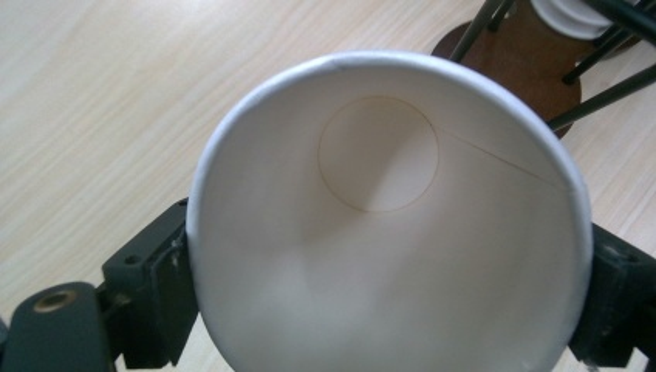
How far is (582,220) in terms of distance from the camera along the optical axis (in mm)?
66

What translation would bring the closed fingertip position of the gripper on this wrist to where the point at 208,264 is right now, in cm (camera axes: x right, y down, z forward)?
(-3.9, 1.2, -3.3)

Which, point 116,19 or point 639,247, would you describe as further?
point 116,19

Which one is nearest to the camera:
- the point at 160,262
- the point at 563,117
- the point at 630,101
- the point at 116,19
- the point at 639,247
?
the point at 160,262

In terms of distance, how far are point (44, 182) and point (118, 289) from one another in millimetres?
238

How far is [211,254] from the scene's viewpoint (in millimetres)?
81

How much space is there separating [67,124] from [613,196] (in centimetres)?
38.8

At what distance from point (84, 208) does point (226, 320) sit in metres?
0.21

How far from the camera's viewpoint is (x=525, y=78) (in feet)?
0.76

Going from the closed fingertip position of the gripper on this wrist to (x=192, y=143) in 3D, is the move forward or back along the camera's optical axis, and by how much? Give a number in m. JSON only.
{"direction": "forward", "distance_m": 0.127}

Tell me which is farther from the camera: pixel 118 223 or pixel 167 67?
pixel 167 67

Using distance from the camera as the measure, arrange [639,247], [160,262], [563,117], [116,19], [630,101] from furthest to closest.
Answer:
[116,19] > [630,101] > [639,247] > [563,117] > [160,262]

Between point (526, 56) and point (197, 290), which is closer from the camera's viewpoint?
point (197, 290)

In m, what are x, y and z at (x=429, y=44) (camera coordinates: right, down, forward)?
(0.077, -0.106, 0.250)

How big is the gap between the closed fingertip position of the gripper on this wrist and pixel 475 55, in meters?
0.18

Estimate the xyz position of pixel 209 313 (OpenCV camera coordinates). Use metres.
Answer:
(-0.028, 0.030, 0.079)

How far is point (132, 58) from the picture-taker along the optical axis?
0.835 feet

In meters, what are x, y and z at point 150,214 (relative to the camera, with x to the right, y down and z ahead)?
(-0.121, 0.020, 0.229)

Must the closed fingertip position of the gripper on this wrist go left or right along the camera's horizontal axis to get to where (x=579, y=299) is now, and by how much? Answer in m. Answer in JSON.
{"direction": "right", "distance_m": 0.042}

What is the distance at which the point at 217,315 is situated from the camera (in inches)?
3.17

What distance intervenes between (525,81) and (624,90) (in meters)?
0.09

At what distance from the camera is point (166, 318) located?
0.07 m

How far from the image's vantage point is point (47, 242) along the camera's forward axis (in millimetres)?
228

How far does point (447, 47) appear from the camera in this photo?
0.24 meters

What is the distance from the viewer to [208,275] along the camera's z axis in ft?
0.26

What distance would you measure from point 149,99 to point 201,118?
1.72 inches
